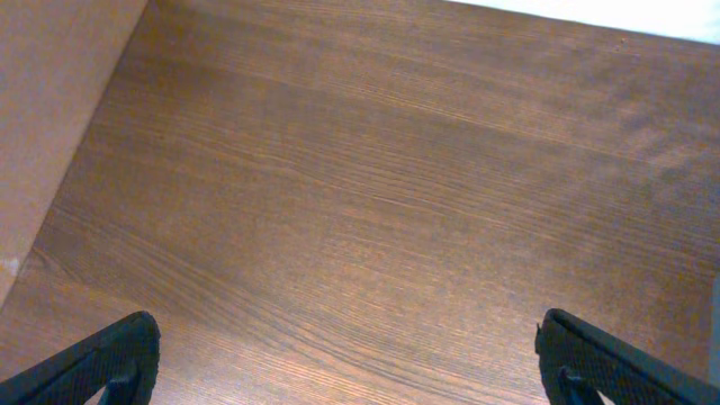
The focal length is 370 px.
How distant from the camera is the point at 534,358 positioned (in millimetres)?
87

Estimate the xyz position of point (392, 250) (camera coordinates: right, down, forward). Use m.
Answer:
(0.031, 0.047, 0.367)

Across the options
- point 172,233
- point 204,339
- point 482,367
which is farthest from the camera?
point 172,233

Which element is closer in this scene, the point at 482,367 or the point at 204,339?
the point at 482,367

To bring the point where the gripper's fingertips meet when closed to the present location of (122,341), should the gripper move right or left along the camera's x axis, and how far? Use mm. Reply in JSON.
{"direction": "left", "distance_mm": 47}

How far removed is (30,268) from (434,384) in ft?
1.48

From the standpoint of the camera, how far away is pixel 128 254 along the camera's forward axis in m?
0.40

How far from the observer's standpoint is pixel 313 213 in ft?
1.26

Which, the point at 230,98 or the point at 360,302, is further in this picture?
the point at 230,98

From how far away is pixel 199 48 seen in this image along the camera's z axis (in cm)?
45.3

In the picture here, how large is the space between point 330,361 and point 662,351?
0.30 m

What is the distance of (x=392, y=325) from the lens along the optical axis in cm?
34.9

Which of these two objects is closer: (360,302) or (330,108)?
(360,302)

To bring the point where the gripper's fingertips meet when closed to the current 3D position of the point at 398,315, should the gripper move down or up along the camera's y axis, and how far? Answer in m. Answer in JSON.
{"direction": "down", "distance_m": 0.074}

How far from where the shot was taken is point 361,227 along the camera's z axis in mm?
376

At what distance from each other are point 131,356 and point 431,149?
0.35 m

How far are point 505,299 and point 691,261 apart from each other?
0.17m

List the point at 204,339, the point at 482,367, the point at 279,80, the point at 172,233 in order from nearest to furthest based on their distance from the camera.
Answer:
the point at 482,367 → the point at 204,339 → the point at 172,233 → the point at 279,80

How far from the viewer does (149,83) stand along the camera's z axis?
448 mm

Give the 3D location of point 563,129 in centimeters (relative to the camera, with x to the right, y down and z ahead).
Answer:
(21.1, -7.6, 37.9)

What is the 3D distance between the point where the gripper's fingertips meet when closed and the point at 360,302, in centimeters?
27.0

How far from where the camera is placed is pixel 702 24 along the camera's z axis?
14.56 inches

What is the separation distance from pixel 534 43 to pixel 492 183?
0.17 meters

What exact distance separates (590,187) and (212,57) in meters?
0.45

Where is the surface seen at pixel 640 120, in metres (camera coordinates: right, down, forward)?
(0.289, -0.085, 0.373)

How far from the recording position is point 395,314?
1.153 ft

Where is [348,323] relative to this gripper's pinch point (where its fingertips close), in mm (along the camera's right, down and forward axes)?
(-12, 83, 259)
